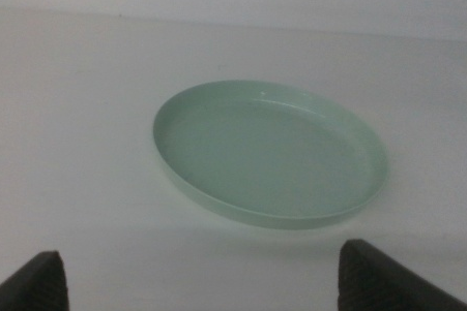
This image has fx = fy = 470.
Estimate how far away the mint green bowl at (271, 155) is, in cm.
36.0
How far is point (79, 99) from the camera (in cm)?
42.9
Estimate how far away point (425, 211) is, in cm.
34.3
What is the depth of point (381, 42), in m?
0.606
